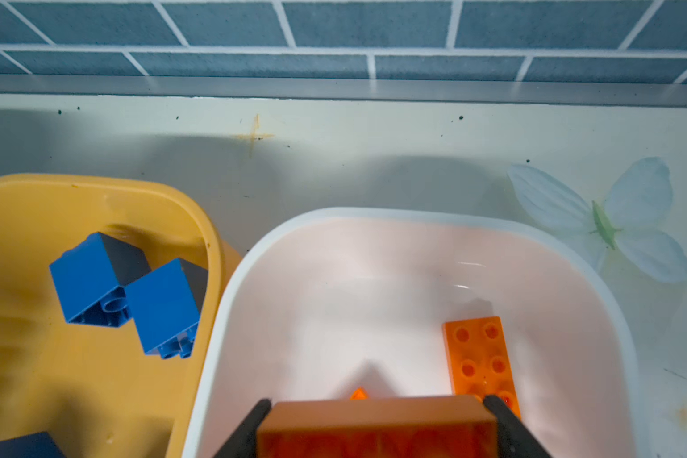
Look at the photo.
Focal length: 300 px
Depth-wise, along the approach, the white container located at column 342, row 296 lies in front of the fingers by 0.09 metres.
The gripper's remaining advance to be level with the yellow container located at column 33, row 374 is 0.07 metres.
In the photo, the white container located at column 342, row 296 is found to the left of the gripper.
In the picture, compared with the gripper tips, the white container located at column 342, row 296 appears higher.
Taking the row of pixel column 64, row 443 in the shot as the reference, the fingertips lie above it.
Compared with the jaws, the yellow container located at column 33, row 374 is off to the left.
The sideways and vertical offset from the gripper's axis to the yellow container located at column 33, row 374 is 0.21 metres left and 0.07 metres down.
